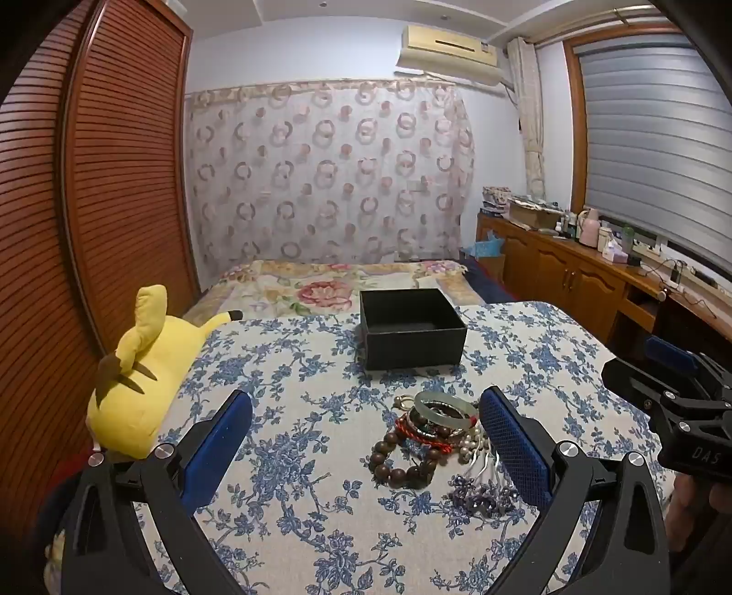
**Question:** Locate a yellow plush toy with one point. Not visible? Then just say "unknown".
**Answer:** (137, 389)

**Question:** Do you think the spot at (267, 280) or the spot at (387, 327) is closer to the camera?
**Answer:** The spot at (387, 327).

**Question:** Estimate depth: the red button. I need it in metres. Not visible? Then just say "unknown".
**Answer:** unknown

**Question:** How far is it from the spot at (440, 257) over to the spot at (261, 295)? I need it in metres.
**Answer:** 1.64m.

